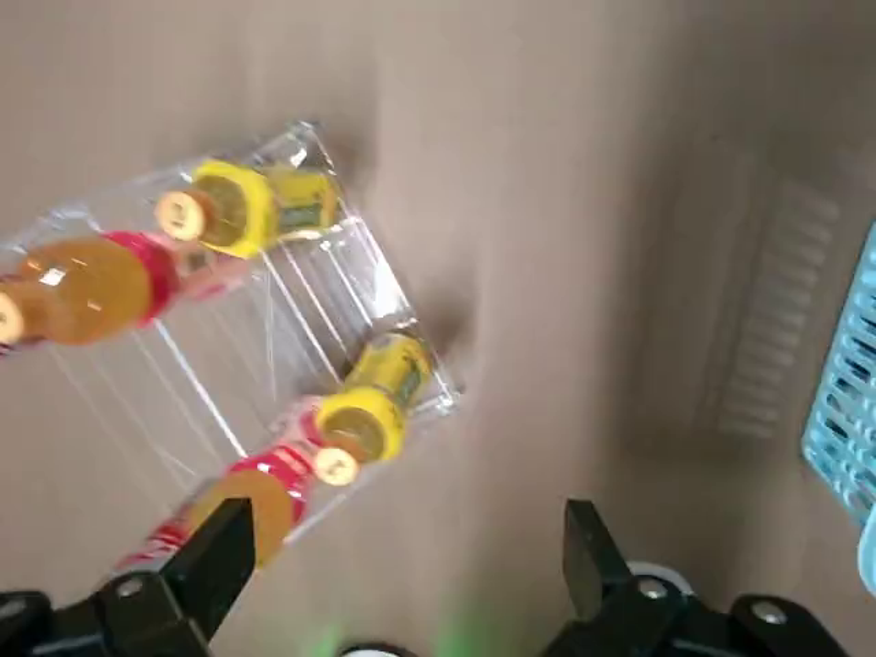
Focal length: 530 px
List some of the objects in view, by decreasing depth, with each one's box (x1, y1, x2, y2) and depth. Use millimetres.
- clear plastic bin: [0, 123, 459, 541], 610 mm
- yellow bottle: [316, 333, 431, 471], 383 mm
- yellow bottle: [156, 160, 338, 257], 355 mm
- yellow bottle: [0, 235, 152, 345], 310 mm

